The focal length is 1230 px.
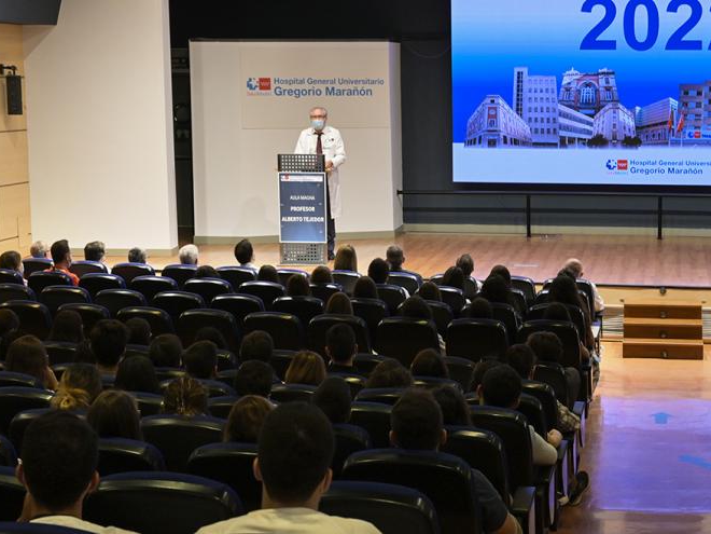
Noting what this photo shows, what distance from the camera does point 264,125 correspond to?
48.1 feet

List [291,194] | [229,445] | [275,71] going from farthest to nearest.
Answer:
[275,71]
[291,194]
[229,445]

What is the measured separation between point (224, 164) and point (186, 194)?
1.46 metres

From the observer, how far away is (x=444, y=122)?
15.7 meters

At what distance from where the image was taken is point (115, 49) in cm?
1359

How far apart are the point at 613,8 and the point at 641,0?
1.09 feet

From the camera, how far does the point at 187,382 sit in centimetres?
447

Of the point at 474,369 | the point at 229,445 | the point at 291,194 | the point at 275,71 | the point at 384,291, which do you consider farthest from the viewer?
the point at 275,71

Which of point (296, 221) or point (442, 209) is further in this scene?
point (442, 209)

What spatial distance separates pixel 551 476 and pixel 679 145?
1005 centimetres

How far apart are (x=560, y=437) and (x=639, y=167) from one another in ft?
31.9

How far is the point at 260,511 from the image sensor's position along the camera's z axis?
2589 mm

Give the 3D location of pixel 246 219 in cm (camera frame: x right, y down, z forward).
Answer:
(-130, -57, 1472)

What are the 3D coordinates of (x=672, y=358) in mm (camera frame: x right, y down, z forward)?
(2702, 780, 10399)

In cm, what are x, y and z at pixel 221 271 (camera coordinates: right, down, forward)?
(-101, 3, 935)

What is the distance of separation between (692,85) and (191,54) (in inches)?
232

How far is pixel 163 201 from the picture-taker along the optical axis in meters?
13.8

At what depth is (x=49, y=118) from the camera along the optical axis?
1392cm

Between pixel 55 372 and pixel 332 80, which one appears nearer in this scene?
pixel 55 372

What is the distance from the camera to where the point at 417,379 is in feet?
17.4

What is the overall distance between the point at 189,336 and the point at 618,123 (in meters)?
8.72

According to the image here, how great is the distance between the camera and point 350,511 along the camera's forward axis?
312cm

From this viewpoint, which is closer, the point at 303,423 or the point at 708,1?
the point at 303,423
